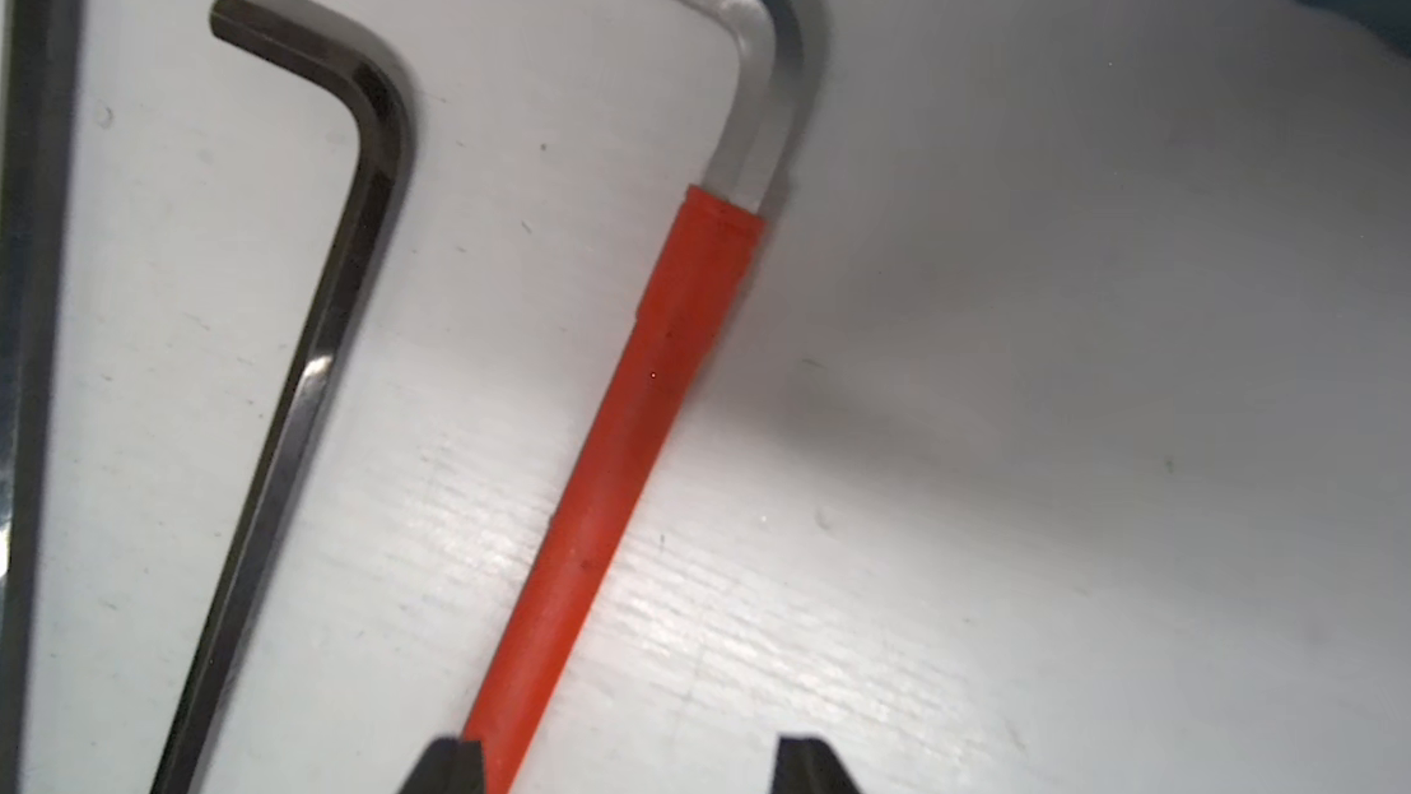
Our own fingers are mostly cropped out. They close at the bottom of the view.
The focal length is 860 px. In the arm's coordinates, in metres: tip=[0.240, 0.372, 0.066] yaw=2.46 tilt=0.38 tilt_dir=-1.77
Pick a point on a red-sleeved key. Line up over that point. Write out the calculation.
Red-sleeved key: pixel (624, 436)
Going straight down, the gripper lands at: (674, 553)
Gap right in the picture ≈ -0.008 m
Gap up in the picture ≈ 0.022 m
Picture right, in the arm's axes = (cos(yaw), sin(yaw)) = (cos(2.46), sin(2.46)) = (-0.777, 0.630)
Picture up, in the arm's axes = (-sin(yaw), cos(yaw)) = (-0.630, -0.777)
Move = gap right · picture right + gap up · picture up = -0.008 · (-0.777, 0.630) + 0.022 · (-0.630, -0.777) = (-0.008, -0.022) m
New position = tip + move = (0.240, 0.372) + (-0.008, -0.022) = (0.232, 0.350) m
Distance to move = √((-0.008)² + (-0.022)²) = 0.023 m
Already lined up (within 0.02 m)? 0.023 ≥ 0.02, so no
